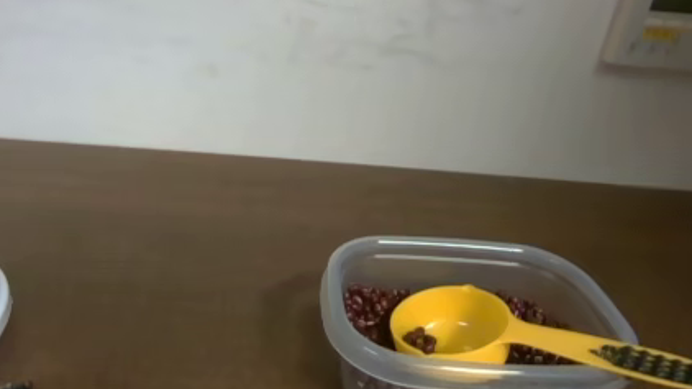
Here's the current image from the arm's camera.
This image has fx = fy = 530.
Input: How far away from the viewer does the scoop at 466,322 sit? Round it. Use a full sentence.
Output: The range from the camera to the scoop at 466,322 is 0.32 m.
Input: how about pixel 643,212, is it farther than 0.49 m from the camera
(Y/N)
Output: Y
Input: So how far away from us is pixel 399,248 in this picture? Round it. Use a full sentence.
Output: Seen from the camera, pixel 399,248 lies at a depth of 0.34 m.
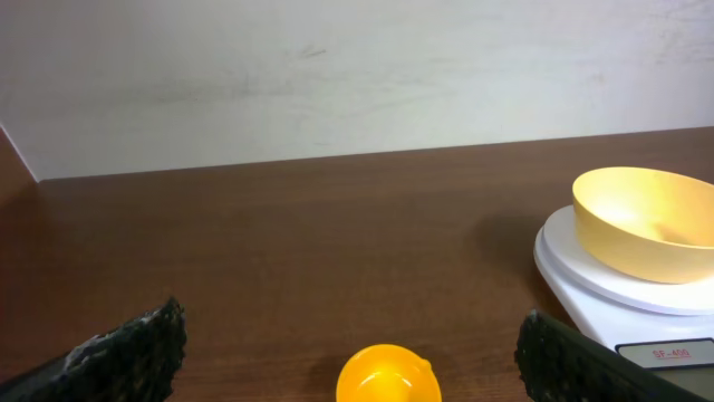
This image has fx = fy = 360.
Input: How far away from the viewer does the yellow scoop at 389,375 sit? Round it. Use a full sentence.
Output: The range from the camera to the yellow scoop at 389,375 is 0.24 m.
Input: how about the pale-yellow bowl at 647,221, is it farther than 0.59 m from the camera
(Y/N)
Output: N
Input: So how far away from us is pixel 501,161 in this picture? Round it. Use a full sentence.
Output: Seen from the camera, pixel 501,161 lies at a depth of 0.57 m.
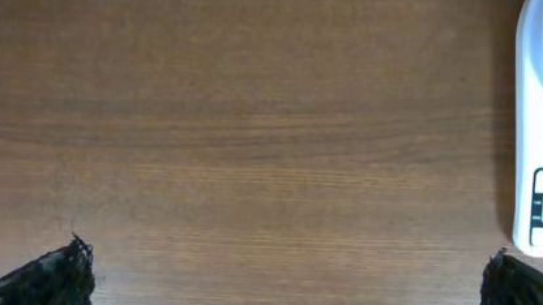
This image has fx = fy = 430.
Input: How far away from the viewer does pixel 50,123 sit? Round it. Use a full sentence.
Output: The range from the camera to pixel 50,123 is 0.32 m.
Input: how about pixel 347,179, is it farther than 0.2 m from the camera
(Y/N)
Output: Y
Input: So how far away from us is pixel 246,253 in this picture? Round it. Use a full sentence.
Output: Seen from the camera, pixel 246,253 lies at a depth of 0.31 m.
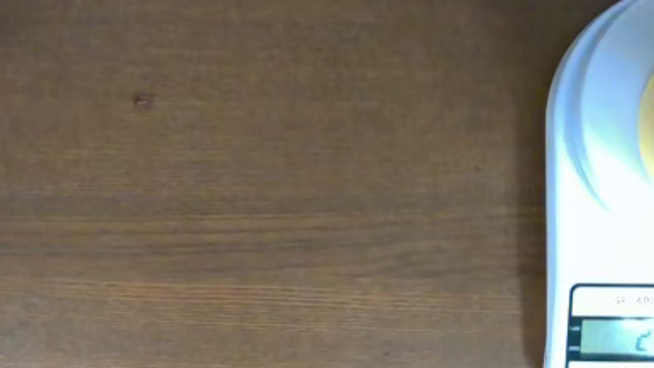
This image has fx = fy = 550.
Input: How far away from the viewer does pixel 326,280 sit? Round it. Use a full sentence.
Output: The range from the camera to pixel 326,280 is 0.31 m.
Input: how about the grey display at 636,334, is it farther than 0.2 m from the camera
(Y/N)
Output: Y
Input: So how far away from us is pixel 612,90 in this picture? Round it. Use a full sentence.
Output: Seen from the camera, pixel 612,90 lies at a depth of 0.30 m.
